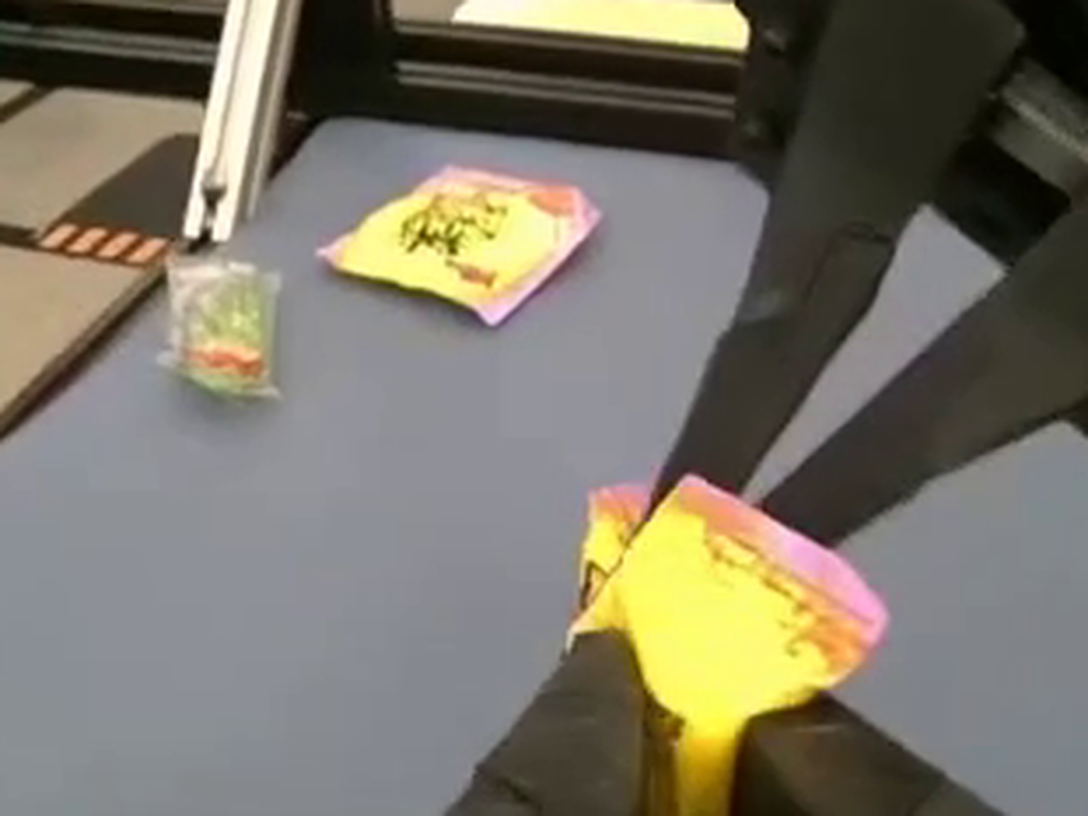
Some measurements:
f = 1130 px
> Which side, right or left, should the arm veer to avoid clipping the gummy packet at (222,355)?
right
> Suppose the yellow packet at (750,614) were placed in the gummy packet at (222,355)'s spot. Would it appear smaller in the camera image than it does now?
yes
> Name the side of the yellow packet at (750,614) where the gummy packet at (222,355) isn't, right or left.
right
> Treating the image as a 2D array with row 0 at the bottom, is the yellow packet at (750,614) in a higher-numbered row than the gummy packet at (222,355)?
no
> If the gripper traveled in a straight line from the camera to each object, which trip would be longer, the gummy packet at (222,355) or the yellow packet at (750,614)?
the gummy packet
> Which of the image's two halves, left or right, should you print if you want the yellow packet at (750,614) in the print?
right
